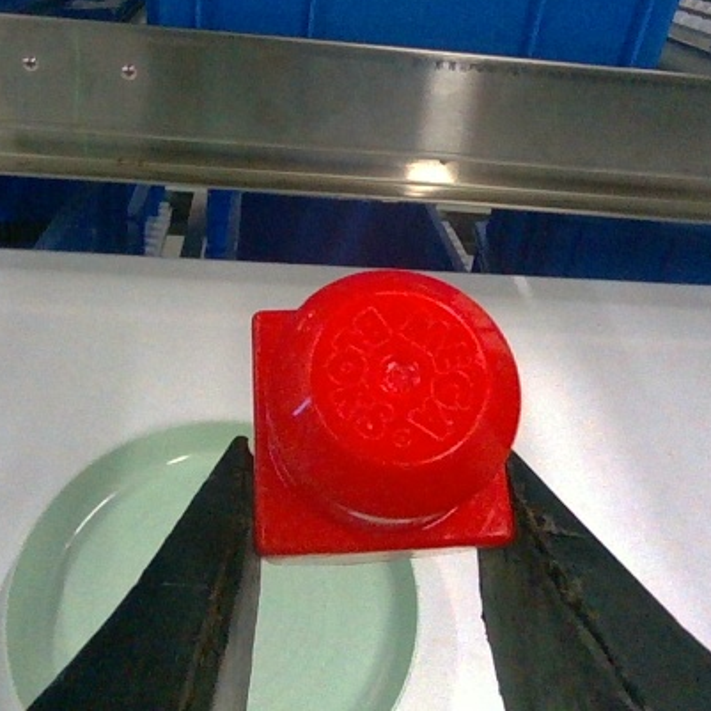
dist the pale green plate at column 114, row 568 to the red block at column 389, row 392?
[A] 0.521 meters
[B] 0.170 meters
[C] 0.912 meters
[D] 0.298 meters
D

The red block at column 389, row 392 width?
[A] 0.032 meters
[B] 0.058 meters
A

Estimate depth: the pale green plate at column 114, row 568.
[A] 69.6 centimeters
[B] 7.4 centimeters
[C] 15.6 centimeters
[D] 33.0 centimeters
D

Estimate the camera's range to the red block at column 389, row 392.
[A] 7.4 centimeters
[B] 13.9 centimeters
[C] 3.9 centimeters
A

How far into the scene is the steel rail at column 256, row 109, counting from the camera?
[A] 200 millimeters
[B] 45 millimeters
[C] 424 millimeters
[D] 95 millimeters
C

